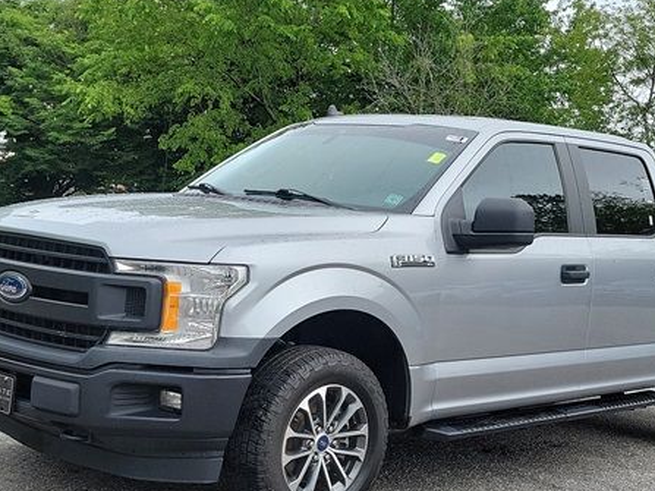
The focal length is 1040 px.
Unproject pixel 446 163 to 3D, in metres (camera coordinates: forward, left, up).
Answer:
(5.24, -0.60, 0.42)

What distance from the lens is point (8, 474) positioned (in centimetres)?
499

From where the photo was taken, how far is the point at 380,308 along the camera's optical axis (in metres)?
4.61

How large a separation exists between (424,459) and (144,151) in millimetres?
29597

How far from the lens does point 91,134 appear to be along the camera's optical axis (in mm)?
32359

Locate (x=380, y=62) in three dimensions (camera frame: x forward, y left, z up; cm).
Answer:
(2932, -149, 516)

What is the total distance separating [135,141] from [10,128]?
423 centimetres

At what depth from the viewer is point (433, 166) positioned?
524cm

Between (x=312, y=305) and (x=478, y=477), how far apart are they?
5.98ft

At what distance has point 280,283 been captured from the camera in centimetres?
429

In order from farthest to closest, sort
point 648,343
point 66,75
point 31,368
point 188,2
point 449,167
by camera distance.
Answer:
point 66,75
point 188,2
point 648,343
point 449,167
point 31,368

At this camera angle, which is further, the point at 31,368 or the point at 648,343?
the point at 648,343

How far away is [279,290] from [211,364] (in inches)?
16.7

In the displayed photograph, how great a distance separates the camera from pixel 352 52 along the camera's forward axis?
28.7 m

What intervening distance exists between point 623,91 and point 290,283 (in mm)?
26049

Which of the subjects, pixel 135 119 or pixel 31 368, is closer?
pixel 31 368

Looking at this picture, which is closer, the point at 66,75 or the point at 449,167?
the point at 449,167

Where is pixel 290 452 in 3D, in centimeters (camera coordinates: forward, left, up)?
(439, 15, -87)

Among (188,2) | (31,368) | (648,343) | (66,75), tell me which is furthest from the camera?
(66,75)

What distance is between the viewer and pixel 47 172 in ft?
107

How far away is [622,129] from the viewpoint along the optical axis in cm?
2862

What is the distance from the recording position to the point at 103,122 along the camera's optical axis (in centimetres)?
3349

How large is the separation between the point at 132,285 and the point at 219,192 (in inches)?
63.0
